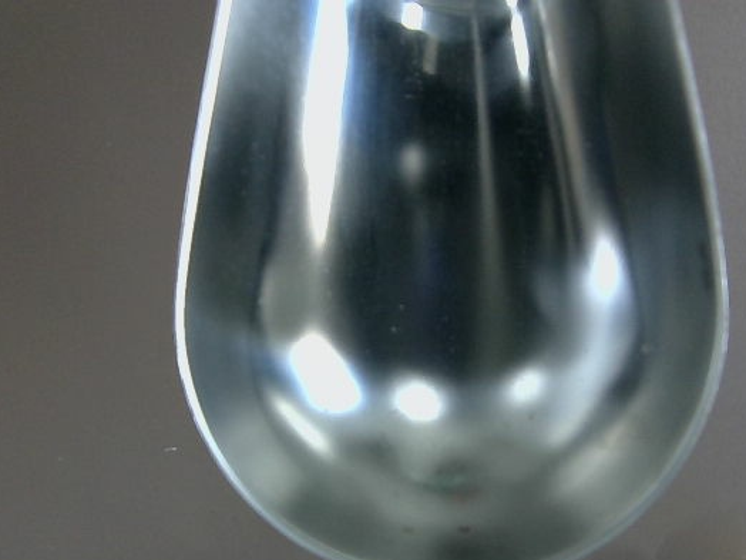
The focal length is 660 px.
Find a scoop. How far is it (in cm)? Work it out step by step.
Position in the image: (452, 312)
Edges: (177, 340), (723, 340)
Size in pixels = 723 − 177 = 546 px
Actual size ≈ 11.8 cm
Distance from the camera = focal length × actual size ÷ size in pixels = 660 × 11.8 ÷ 546 = 14.3 cm
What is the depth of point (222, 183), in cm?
13.2
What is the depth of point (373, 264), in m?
0.146
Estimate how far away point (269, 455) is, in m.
0.135
